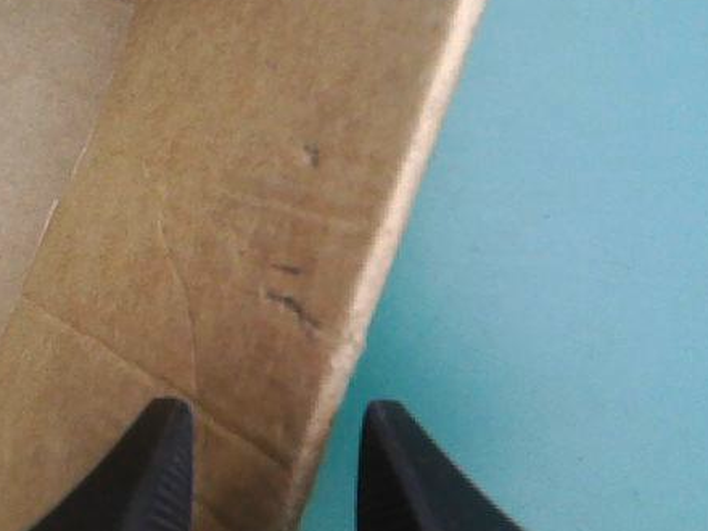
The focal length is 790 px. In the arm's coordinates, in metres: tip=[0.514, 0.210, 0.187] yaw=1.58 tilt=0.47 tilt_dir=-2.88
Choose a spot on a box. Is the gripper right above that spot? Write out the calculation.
Box: pixel (12, 243)
Going straight down, the gripper lands at: (274, 456)
Error right in the image ≈ -0.086 m
Error up in the image ≈ 0.041 m
Image right, in the arm's axes = (cos(yaw), sin(yaw)) = (cos(1.58), sin(1.58)) = (-0.009, 1.000)
Image up, in the arm's axes = (-sin(yaw), cos(yaw)) = (-1.000, -0.009)
Move = error right × image right + error up × image up = -0.086 × (-0.009, 1.000) + 0.041 × (-1.000, -0.009) = (-0.040, -0.086) m
Goal = tip + move = (0.514, 0.210) + (-0.040, -0.086) = (0.474, 0.124) m
Distance to move = √((-0.040)² + (-0.086)²) = 0.095 m
Lined up (within 0.02 m)? 0.095 ≥ 0.02, so no
